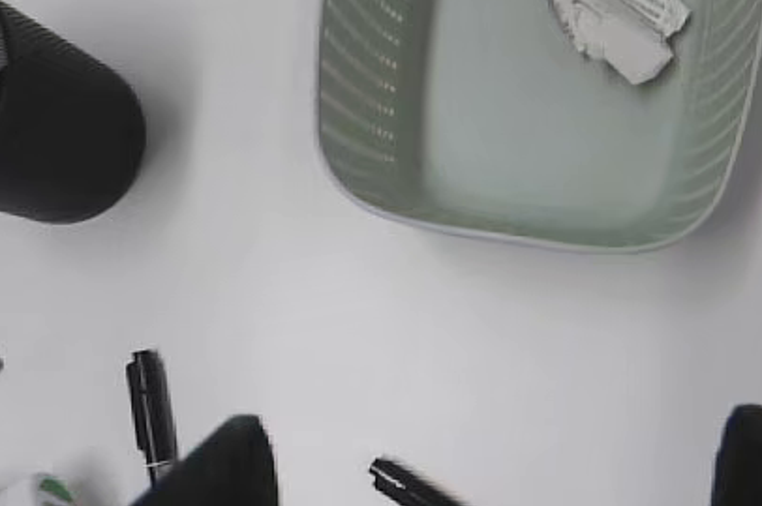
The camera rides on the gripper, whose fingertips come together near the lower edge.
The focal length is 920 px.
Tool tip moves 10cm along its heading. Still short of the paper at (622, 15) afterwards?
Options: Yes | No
Yes
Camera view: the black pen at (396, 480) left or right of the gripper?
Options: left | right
left
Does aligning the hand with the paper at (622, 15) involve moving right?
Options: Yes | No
Yes
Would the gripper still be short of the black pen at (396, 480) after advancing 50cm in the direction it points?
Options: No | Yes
No
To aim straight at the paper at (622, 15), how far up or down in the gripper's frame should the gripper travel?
Up: 1.8cm
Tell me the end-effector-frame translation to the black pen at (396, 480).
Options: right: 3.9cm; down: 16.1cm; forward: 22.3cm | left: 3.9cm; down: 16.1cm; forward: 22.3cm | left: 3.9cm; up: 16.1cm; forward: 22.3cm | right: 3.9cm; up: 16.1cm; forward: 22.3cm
left: 3.9cm; down: 16.1cm; forward: 22.3cm
